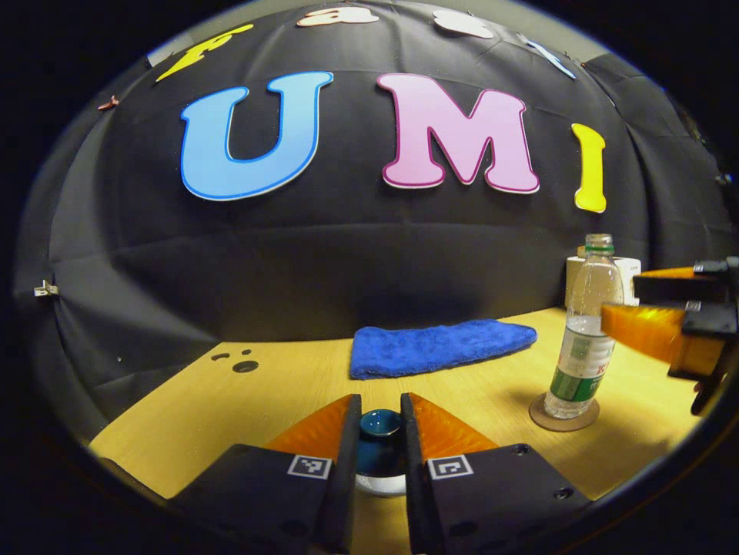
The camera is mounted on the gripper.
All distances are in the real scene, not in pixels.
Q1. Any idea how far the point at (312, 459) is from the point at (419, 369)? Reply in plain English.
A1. Estimated: 32.5cm.

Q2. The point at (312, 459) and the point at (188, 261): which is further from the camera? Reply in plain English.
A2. Farther: the point at (188, 261)

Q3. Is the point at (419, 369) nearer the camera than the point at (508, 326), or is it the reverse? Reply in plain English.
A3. I'd say the point at (419, 369).

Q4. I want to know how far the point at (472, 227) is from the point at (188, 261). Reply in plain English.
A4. Looks like 58.3cm.

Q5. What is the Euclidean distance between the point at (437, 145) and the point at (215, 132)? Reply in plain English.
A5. It's about 42.7cm.

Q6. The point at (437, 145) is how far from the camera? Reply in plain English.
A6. 37.6cm.

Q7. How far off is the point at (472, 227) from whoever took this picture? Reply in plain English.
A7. I'd say 43.4cm.

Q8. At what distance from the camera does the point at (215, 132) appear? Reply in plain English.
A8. Depth: 31.7cm.

